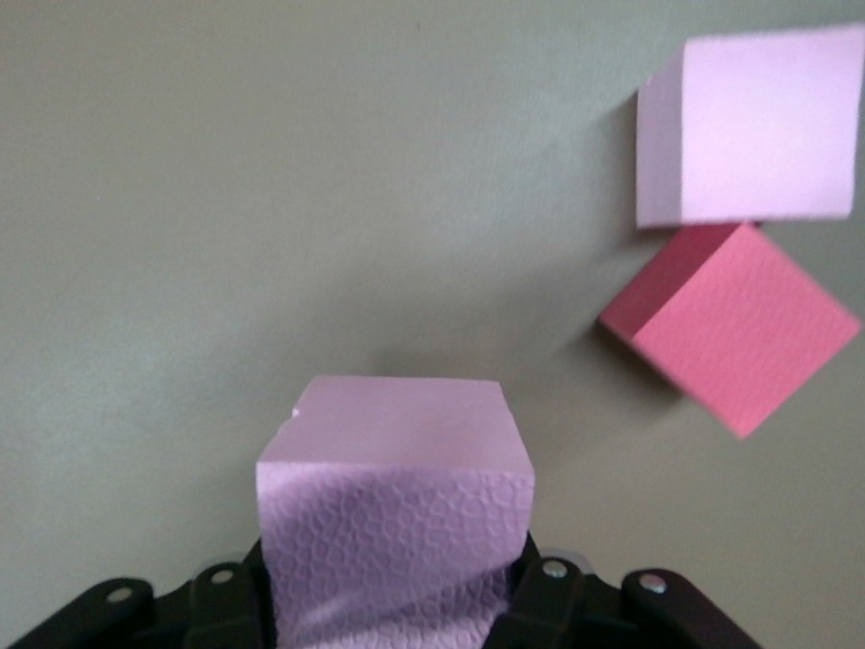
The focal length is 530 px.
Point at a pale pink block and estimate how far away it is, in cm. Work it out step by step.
Position in the image: (395, 483)
Opposite edges: (260, 520), (531, 470)
Span in the image = √((531 − 260)² + (520 − 470)²) = 276 px
Actual span ≈ 5.9 cm
Distance from the camera = focal length × actual span / span in the image = 530 × 5.9 / 276 = 11.3 cm
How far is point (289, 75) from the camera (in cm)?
25.2
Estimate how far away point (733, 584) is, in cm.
27.3
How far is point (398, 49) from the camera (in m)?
0.246
